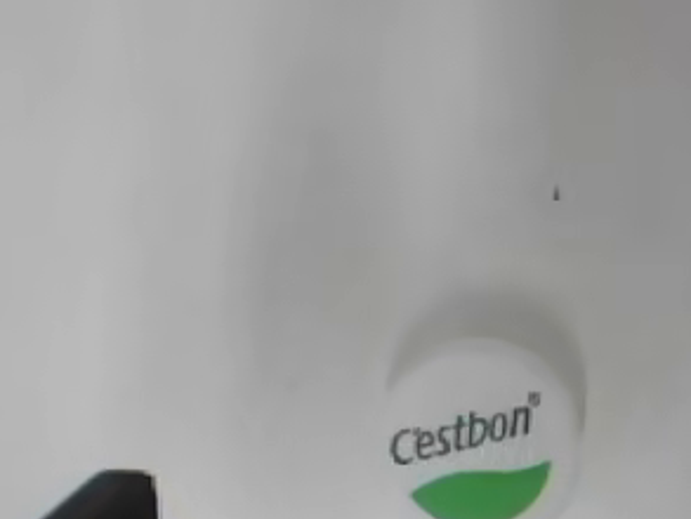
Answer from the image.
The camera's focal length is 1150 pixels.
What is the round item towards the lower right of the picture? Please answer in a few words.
A white bottle cap.
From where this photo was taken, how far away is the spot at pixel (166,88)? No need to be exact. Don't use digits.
seventeen centimetres
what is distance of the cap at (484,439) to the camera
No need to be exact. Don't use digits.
seventeen centimetres
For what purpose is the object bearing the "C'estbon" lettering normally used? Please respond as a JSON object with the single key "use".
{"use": "closing and sealing a drink bottle"}
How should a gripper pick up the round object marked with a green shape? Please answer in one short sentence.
It should be grasped gently by opposite sides of its rim.
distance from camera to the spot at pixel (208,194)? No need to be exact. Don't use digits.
seventeen centimetres
